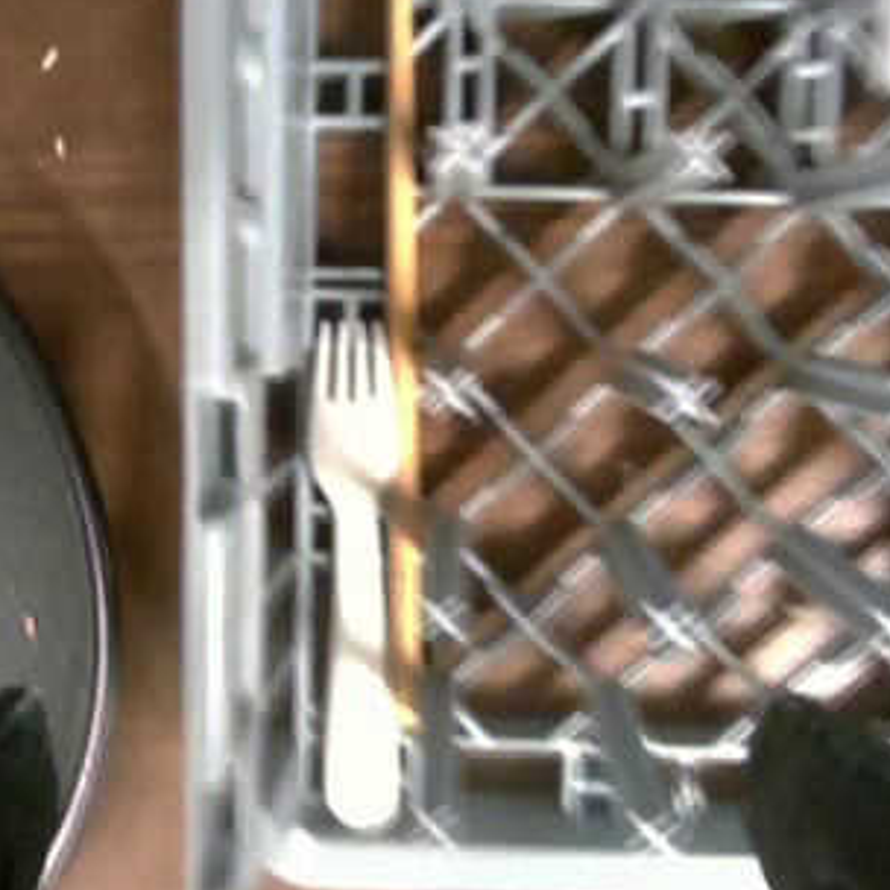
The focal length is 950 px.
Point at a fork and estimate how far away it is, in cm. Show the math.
Location: (349, 399)
Opposite edges: (354, 323), (354, 827)
Size in the image = 827 - 323 = 504 px
Real size ≈ 16.2 cm
Depth = focal length × real size / size in the image = 950 × 16.2 / 504 = 30.5 cm
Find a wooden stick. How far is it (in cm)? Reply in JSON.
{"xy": [402, 103], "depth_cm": 27.8}
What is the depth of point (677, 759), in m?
0.307
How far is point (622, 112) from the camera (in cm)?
28.1
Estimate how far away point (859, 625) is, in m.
0.230
